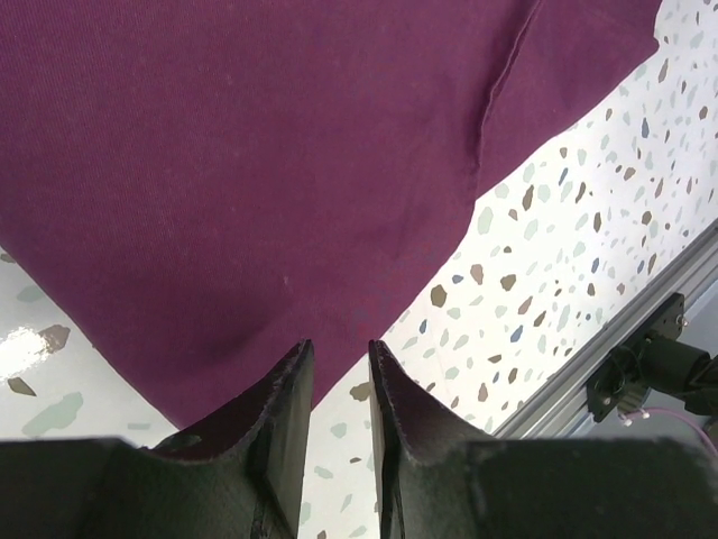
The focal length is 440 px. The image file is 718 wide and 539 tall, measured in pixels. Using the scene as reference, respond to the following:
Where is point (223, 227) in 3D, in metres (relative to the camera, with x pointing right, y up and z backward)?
(-0.057, 0.018, -0.173)

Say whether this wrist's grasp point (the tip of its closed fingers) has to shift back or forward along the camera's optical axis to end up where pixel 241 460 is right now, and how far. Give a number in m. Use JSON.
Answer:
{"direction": "back", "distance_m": 0.089}

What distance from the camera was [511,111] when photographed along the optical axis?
0.24 meters

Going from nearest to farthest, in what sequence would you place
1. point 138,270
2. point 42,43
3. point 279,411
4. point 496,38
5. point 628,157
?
1. point 279,411
2. point 42,43
3. point 138,270
4. point 496,38
5. point 628,157

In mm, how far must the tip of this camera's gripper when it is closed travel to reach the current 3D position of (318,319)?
64

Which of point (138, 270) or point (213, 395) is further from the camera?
point (213, 395)

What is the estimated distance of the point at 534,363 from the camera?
41.9 centimetres

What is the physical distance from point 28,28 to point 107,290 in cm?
8.2

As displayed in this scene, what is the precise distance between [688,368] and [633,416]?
143 mm

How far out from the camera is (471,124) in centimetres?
22.7

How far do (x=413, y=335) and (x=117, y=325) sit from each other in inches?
7.96

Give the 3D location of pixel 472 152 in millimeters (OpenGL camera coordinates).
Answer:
(56, 64, -231)

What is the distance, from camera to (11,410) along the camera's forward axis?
7.39 inches

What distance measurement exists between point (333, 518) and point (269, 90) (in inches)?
11.57

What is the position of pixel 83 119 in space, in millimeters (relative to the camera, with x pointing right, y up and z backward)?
(-90, 49, -138)

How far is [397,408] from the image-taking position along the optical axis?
88mm

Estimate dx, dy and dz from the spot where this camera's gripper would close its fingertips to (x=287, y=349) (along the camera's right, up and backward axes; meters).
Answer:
(-0.029, -0.011, -0.056)

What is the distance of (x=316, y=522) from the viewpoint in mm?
312

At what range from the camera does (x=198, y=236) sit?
168 millimetres

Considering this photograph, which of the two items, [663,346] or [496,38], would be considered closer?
[496,38]

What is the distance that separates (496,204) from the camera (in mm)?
328

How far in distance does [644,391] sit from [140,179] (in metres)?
0.64

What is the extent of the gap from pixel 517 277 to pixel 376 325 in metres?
0.19

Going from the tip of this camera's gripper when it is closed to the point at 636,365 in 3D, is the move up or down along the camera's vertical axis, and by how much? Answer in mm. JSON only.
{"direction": "down", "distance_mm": 84}

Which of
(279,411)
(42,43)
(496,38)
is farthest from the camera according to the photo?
(496,38)

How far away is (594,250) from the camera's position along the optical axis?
42.7 centimetres

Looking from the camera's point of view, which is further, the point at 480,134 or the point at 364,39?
the point at 480,134
